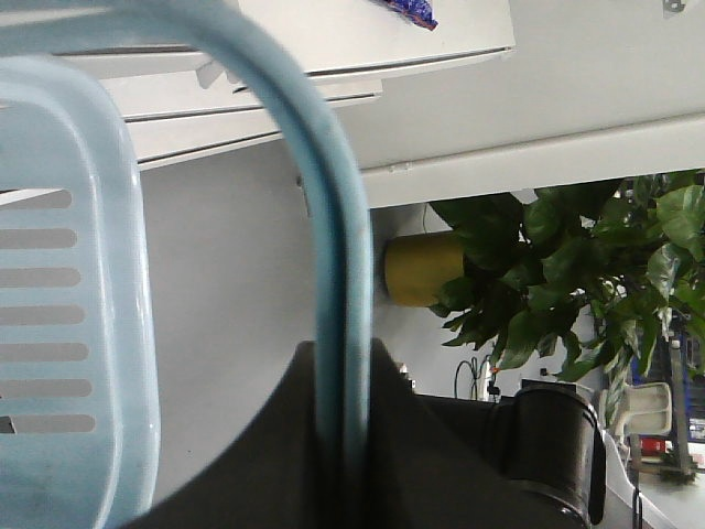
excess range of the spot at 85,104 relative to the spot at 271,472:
16.4 centimeters
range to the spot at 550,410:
42.7 centimeters
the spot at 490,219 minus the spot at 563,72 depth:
45.7 centimeters
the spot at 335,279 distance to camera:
8.8 centimeters
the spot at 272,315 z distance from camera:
154.8 centimeters
